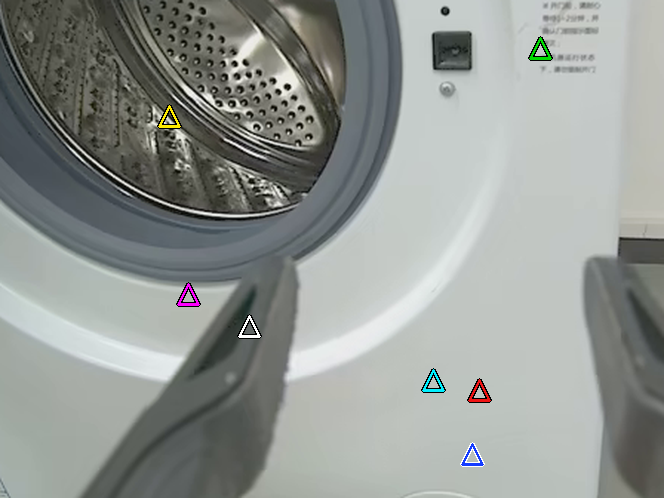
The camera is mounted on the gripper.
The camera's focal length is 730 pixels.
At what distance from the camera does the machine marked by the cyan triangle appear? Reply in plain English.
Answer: It's roughly 513 millimetres from the lens.
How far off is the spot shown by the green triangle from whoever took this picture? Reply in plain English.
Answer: 376 millimetres.
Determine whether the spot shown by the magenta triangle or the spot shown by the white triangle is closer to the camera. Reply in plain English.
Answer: The spot shown by the white triangle, it seems.
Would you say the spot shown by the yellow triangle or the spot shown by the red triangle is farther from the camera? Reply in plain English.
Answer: The spot shown by the yellow triangle, I'd say.
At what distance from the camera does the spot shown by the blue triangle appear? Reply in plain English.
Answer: Roughly 541 millimetres from the viewpoint.
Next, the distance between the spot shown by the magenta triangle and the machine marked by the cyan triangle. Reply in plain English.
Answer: Roughly 191 millimetres in a straight line.
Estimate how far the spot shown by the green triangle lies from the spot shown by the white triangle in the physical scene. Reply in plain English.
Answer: Looks like 325 millimetres.
